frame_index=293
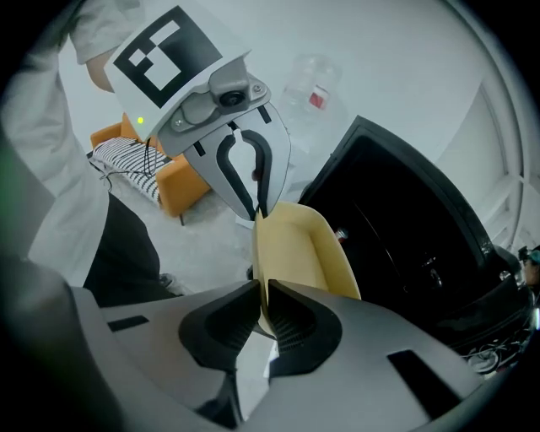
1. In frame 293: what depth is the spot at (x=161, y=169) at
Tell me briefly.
60.2 centimetres.
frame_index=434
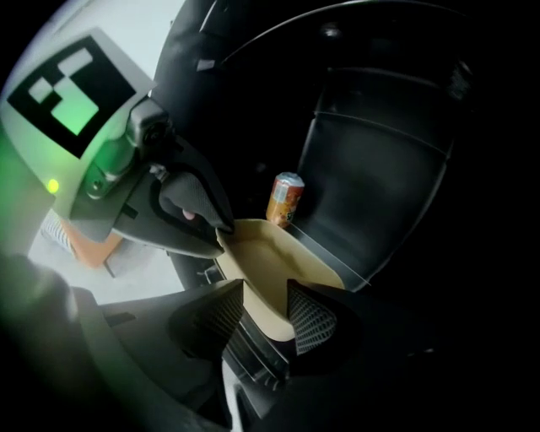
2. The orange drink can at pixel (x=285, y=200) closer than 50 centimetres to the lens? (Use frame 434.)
yes
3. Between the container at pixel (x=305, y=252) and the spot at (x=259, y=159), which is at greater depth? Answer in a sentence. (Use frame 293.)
The farther one is the container at pixel (x=305, y=252).
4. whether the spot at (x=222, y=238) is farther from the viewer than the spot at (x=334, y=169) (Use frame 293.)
yes
